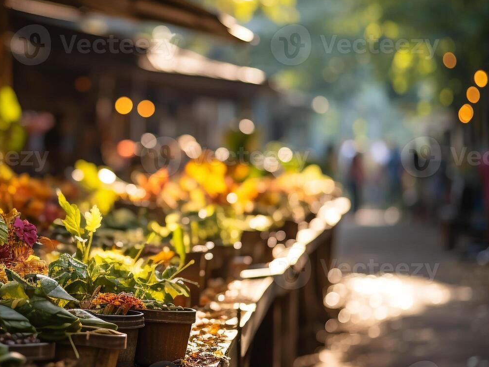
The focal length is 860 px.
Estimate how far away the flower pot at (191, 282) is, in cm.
381.2
